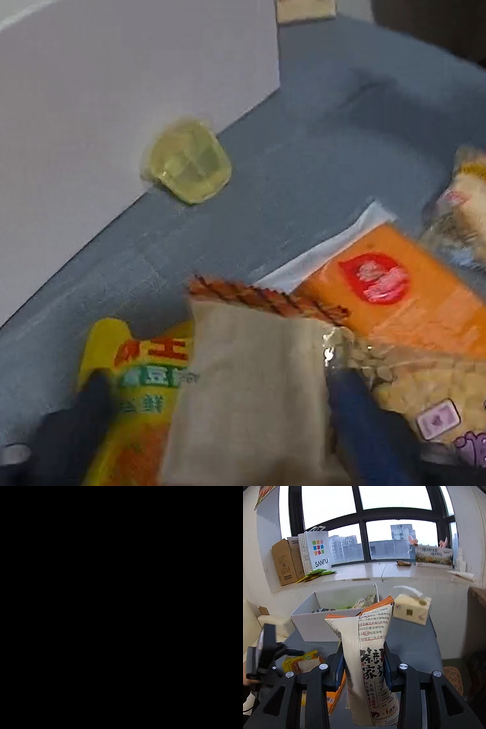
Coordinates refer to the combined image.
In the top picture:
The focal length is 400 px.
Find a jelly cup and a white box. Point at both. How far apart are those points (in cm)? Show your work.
Jelly cup: pixel (189, 162), depth ≈ 19.5 cm
White box: pixel (27, 159), depth ≈ 14.7 cm
Gap across the image ≈ 6.5 cm
Depth gap = 19.5 - 14.7 = 4.8 cm
Distance = √(gap across the image² + depth gap²) = √(6.5² + 4.8²) = 8.1 cm
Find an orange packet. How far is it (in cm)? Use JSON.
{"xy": [416, 302], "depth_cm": 14.4}
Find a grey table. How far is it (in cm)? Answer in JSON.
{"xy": [364, 133], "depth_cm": 22.7}
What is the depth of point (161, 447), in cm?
10.7
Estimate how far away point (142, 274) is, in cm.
18.4
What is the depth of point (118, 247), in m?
0.196
